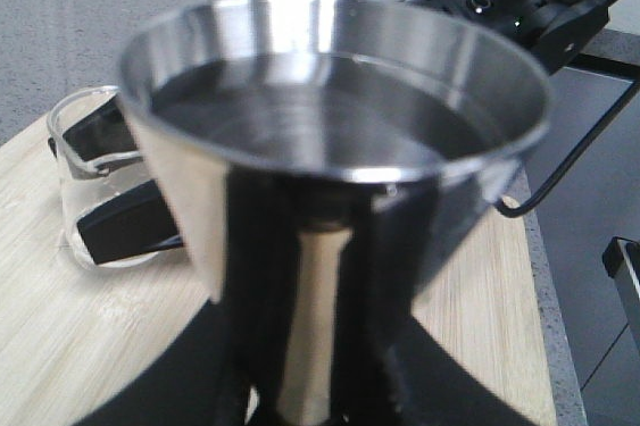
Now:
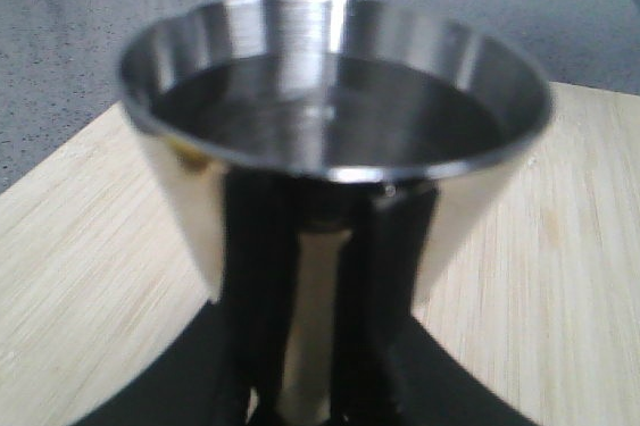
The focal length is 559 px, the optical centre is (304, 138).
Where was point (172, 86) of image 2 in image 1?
moved
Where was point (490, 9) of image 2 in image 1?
hidden
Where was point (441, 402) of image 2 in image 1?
on the gripper
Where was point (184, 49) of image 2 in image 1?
moved
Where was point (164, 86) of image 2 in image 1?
moved
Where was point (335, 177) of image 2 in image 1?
moved
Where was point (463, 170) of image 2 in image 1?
moved
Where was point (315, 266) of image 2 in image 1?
moved
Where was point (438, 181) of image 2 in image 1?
moved
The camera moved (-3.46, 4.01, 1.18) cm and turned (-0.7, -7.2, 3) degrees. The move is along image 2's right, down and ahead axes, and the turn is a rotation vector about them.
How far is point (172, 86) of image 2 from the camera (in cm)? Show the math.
Match in image 1: it moved, so can't triangulate
Depth by eye ≈ 9.5 cm
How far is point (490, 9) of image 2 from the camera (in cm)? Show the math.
Match in image 1: hidden, so can't triangulate
Depth by eye ≈ 46.6 cm
